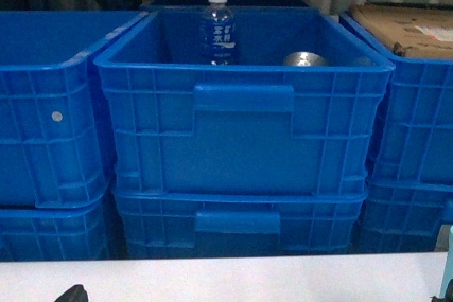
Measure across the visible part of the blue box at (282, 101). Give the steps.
Real size ≈ 29.2 cm
Endpoints: (108, 99), (377, 103)
Size in the image = √((377 − 108)² + (103 − 99)²) = 269 px
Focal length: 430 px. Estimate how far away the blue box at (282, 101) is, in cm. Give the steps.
Depth = focal length × real size / size in the image = 430 × 29.2 / 269 = 46.7 cm
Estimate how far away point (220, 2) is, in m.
0.715
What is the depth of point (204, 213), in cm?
52.3
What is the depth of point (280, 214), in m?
0.532
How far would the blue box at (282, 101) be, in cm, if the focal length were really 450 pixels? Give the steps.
Depth = focal length × real size / size in the image = 450 × 29.2 / 269 = 48.8 cm
